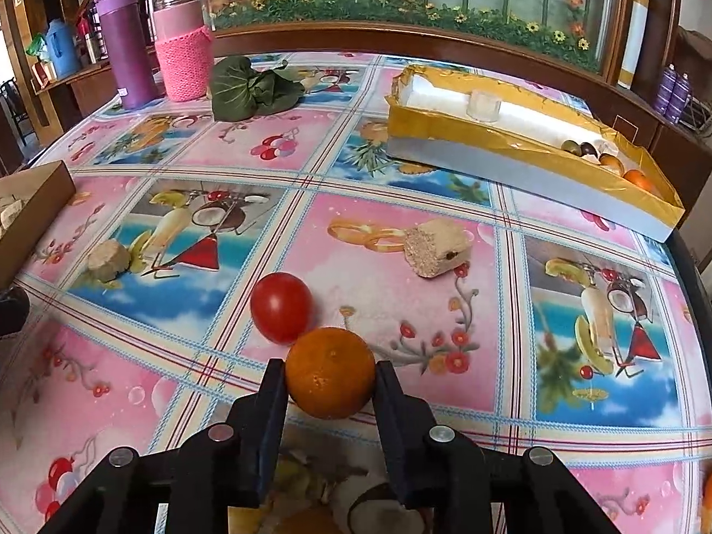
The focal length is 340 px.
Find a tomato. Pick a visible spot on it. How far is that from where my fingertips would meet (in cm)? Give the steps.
Where the fingertips would meet: pixel (329, 373), depth: about 12.9 cm
Tomato: pixel (281, 305), depth: about 14.5 cm
Forward = object depth - fingertip depth = 14.5 - 12.9 = 1.6 cm
Right of the fingertips: about -2.1 cm
Down from the fingertips: about -2.6 cm
Distance = sqrt(forward^2 + right^2 + down^2) = sqrt(1.6^2 + (-2.1)^2 + (-2.6)^2) = 3.7 cm
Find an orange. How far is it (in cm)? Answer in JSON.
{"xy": [330, 364], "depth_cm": 10.8}
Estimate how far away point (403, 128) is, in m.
0.231
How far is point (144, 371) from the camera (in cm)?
15.0
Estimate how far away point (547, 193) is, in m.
0.223
